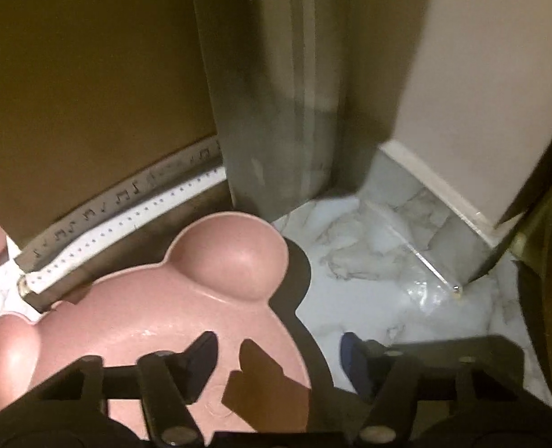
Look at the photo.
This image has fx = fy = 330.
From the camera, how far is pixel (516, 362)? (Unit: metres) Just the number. 0.175
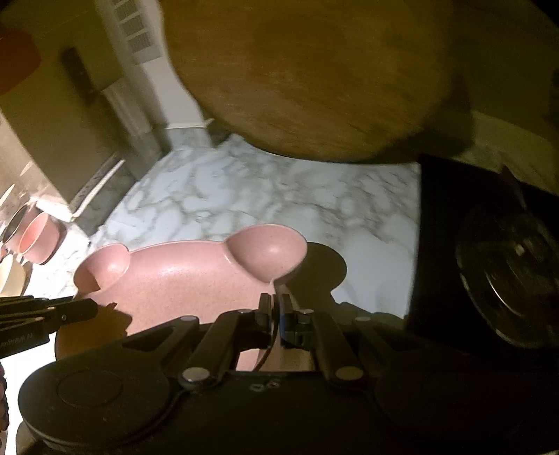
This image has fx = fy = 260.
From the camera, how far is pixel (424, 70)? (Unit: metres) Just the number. 0.198
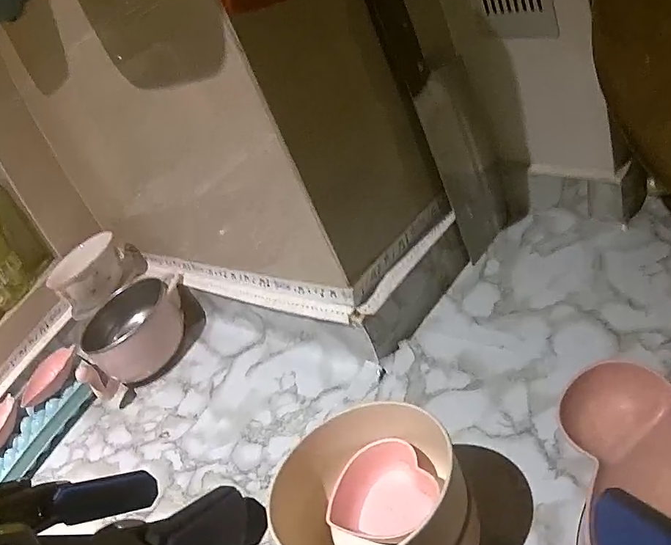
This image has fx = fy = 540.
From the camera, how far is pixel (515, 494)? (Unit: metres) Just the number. 0.324
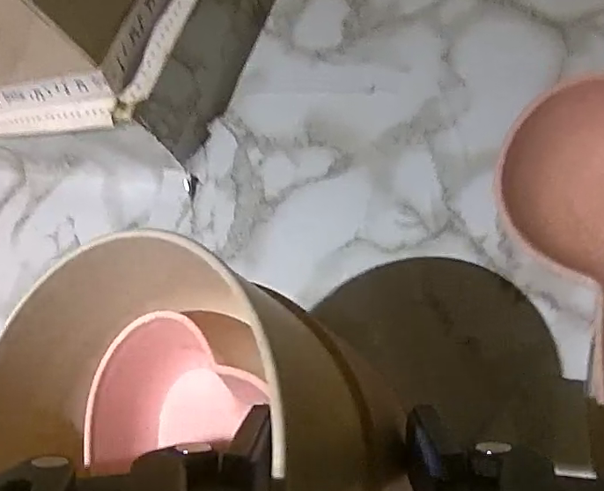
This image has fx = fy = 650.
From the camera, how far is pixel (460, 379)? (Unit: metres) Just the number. 0.237
